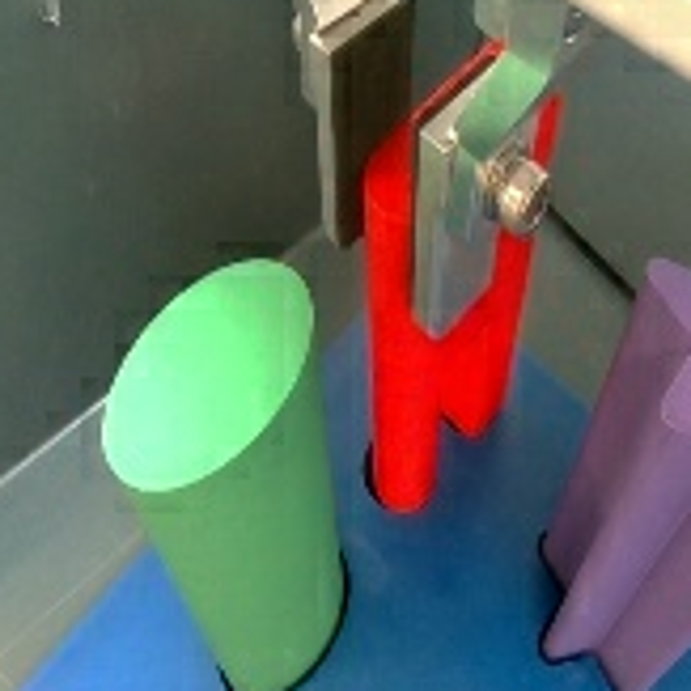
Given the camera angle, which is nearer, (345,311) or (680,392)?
(680,392)

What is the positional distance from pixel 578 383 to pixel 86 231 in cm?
21.2

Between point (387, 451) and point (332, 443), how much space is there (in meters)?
0.033

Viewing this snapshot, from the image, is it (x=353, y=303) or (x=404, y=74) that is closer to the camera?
(x=404, y=74)

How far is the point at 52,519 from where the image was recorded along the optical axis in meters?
0.272

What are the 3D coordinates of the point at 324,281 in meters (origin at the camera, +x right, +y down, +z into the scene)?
(-0.010, -0.023, 0.319)

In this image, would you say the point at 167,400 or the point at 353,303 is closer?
the point at 167,400

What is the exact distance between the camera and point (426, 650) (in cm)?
19.2

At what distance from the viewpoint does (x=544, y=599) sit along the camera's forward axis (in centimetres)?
19.7

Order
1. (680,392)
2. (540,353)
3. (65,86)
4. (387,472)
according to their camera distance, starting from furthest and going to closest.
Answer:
(540,353) → (65,86) → (387,472) → (680,392)

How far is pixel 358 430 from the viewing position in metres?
0.226

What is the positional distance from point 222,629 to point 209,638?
1.1cm

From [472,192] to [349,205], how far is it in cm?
4.1

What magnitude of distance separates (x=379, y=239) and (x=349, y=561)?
0.093 metres

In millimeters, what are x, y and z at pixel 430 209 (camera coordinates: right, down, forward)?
(16, -19, 125)

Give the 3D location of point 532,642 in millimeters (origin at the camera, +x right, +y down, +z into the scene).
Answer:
(55, 66, 192)

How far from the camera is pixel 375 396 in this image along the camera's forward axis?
0.185m

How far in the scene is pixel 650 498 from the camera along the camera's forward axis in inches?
4.88

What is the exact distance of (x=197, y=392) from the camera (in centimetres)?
11.6

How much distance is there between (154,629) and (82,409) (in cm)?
11.8

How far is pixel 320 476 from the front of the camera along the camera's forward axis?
0.142m

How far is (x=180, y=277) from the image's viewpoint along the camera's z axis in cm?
29.9

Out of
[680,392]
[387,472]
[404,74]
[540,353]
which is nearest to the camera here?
[680,392]
